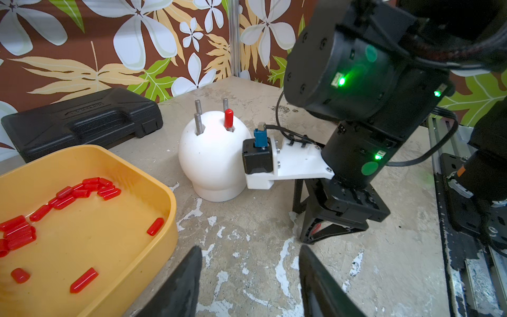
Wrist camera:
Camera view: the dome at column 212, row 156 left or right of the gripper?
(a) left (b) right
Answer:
(a)
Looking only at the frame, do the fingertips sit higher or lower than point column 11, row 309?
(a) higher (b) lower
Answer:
(a)
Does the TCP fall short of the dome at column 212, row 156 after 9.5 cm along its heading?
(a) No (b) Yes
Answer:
(b)
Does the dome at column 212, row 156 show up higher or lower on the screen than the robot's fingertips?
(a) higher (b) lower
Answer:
(a)
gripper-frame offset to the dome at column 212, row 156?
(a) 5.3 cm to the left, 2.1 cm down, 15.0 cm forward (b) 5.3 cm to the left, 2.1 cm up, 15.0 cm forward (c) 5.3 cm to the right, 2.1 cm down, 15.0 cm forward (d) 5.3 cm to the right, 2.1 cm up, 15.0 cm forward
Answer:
(a)
